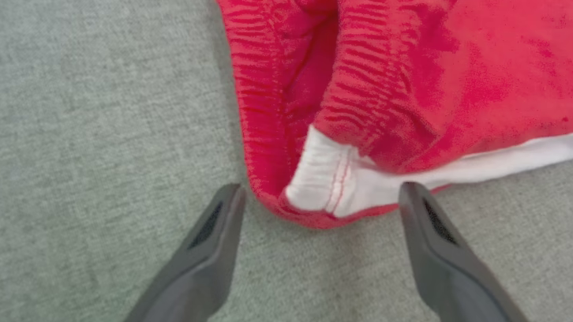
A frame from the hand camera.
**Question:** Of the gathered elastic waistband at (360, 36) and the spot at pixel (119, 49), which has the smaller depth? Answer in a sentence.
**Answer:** Checking the gathered elastic waistband at (360, 36) against the spot at pixel (119, 49), the one with less depth is the gathered elastic waistband at (360, 36).

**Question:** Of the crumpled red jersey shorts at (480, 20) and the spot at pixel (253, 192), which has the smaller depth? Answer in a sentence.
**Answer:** Checking the crumpled red jersey shorts at (480, 20) against the spot at pixel (253, 192), the one with less depth is the spot at pixel (253, 192).

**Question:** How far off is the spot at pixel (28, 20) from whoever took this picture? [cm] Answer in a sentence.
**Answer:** The spot at pixel (28, 20) is at a depth of 12.5 cm.

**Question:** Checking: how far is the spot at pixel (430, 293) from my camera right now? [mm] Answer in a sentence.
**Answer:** From the viewpoint of this photo, the spot at pixel (430, 293) is 81 mm away.

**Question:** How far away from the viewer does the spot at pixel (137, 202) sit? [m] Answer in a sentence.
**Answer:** The range from the camera to the spot at pixel (137, 202) is 0.108 m.

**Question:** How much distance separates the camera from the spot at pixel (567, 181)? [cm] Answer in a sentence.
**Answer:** The distance from the camera to the spot at pixel (567, 181) is 15.6 cm.

